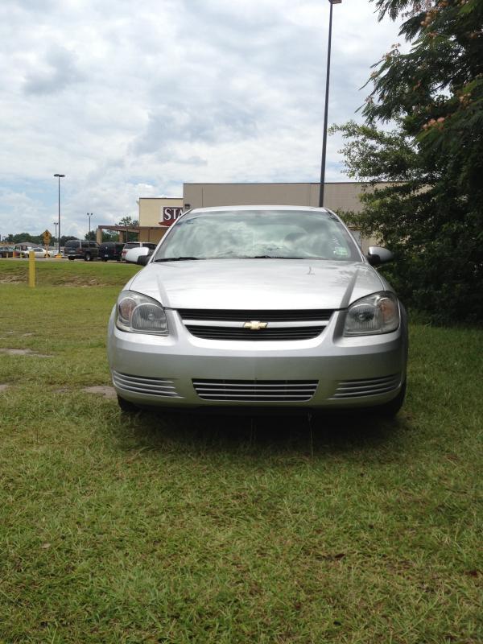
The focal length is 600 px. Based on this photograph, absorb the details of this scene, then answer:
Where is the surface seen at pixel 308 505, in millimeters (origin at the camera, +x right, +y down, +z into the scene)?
(310, 850, 2760)

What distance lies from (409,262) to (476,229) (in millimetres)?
1784

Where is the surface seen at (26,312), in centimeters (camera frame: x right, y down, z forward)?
(-411, -18, 1139)

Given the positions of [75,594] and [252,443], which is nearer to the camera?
[75,594]

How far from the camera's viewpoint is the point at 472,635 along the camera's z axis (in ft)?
6.13

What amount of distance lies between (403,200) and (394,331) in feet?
37.5

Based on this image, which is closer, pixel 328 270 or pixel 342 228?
pixel 328 270

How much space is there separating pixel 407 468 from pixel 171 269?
194 centimetres

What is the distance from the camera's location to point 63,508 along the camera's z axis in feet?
8.89

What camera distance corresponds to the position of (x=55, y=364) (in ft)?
19.3

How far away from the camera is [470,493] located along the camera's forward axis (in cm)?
291

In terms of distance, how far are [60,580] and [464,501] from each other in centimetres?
183

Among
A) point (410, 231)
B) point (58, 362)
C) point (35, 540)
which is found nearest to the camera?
point (35, 540)

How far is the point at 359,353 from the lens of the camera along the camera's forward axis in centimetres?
327

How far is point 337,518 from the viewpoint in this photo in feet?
8.66

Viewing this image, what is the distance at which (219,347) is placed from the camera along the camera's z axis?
3225 mm

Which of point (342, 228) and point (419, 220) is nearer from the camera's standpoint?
point (342, 228)

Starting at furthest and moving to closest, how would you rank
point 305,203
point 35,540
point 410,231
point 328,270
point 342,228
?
point 305,203 → point 410,231 → point 342,228 → point 328,270 → point 35,540

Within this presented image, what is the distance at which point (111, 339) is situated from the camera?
3.62 m

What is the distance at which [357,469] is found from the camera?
3205mm

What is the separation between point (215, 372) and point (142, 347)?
467 millimetres

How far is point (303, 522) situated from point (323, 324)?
1.11 meters

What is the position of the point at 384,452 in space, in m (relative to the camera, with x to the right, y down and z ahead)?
(0.83, 0.76, 3.49)
